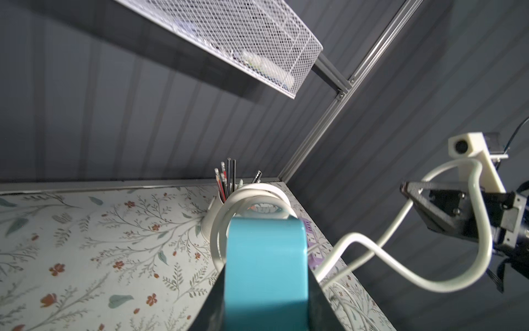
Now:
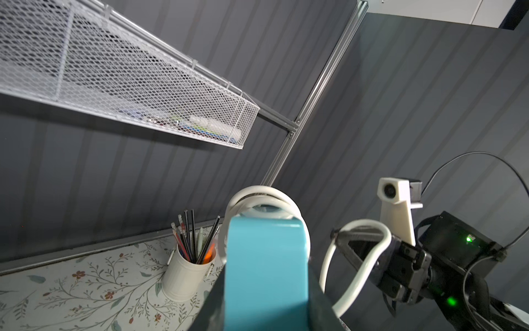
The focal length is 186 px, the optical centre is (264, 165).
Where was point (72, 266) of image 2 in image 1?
[124, 195]
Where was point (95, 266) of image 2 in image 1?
[143, 200]
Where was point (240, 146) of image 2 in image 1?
[292, 95]
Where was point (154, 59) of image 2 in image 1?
out of view
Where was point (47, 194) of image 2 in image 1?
[102, 122]
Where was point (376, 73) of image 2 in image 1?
[472, 19]
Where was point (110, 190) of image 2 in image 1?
[157, 128]
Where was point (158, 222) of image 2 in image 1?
[198, 170]
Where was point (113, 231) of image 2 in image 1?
[158, 171]
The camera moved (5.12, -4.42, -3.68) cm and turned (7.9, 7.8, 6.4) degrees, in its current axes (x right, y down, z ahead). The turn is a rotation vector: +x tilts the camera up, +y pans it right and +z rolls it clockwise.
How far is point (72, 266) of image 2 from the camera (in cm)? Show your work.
Same point in image 1: (124, 195)
Lens distortion: small, but non-square pixels can throw off triangulation
Depth ≈ 38.7 cm
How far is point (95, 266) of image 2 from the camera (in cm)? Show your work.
Same point in image 1: (143, 200)
Lens distortion: small, but non-square pixels can throw off triangulation
Depth ≈ 40.7 cm
